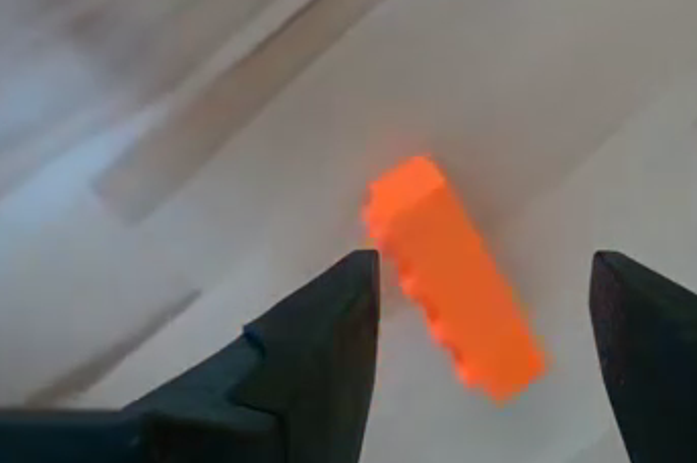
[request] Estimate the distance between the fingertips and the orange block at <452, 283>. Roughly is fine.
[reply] approximately 8 centimetres
